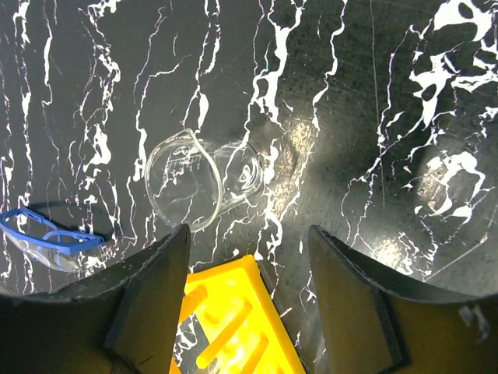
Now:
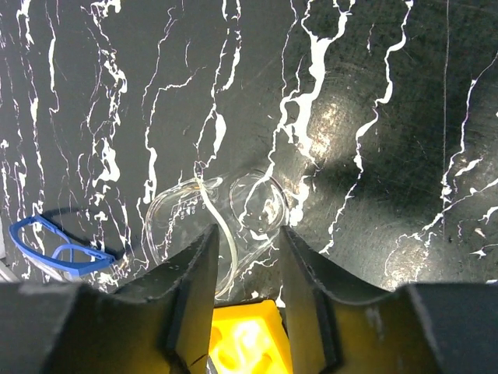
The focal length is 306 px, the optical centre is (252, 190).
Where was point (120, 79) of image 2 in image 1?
[113, 70]
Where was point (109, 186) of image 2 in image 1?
[100, 169]
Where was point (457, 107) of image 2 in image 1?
[382, 74]
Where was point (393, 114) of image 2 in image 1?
[339, 82]
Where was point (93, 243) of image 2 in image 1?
[82, 228]
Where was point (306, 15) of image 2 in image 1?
[271, 10]
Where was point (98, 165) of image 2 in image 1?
[89, 150]
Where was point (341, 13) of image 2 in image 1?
[297, 8]
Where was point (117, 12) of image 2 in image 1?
[112, 12]
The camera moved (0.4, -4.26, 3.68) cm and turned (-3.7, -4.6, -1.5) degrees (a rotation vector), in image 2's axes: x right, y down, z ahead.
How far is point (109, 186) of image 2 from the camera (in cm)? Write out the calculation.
In image 1: (100, 169)
Lens distortion: small
With the camera's turn undone = (100, 169) rotated by (3.7, 4.6, 1.5) degrees = (129, 147)
Parallax in y = 147 − 186 = -39 px
Pixels from centre = 147 − 190 = -43 px
Depth = (focal length × move down − pixels from centre × move ahead) / parallax = (306 × (-4.26) − (-43) × 3.68) / (-39) = (-1303.56 − (-158.24)) / (-39) = -1145.32 / (-39) = 29.4 cm
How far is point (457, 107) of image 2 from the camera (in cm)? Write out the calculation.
In image 1: (382, 74)
Lens distortion: small
With the camera's turn undone = (382, 74) rotated by (3.7, 4.6, 1.5) degrees = (420, 50)
Parallax in y = 50 − 107 = -57 px
Pixels from centre = 50 − 190 = -140 px
Depth = (focal length × move down − pixels from centre × move ahead) / parallax = (306 × (-4.26) − (-140) × 3.68) / (-57) = (-1303.56 − (-515.2)) / (-57) = -788.36 / (-57) = 13.8 cm
